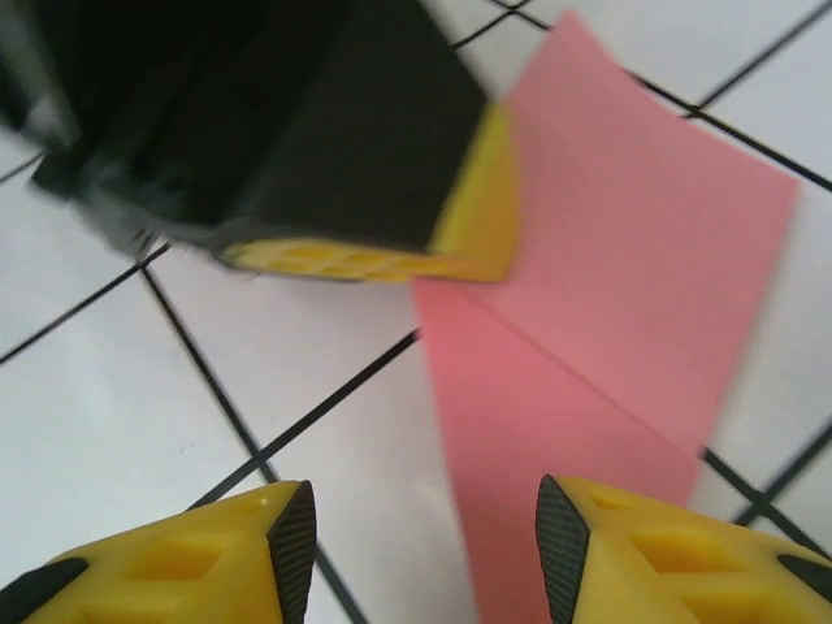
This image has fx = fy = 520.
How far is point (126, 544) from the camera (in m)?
0.07
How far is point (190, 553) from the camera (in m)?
0.07
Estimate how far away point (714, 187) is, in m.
0.18
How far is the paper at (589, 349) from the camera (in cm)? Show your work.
True span ≈ 8.7 cm
Edge pixels: (458, 283), (717, 413)
Span in the image = √((717 - 458)² + (413 - 283)²) = 290 px
Depth = focal length × true span / span in the image = 520 × 8.7 / 290 = 15.6 cm
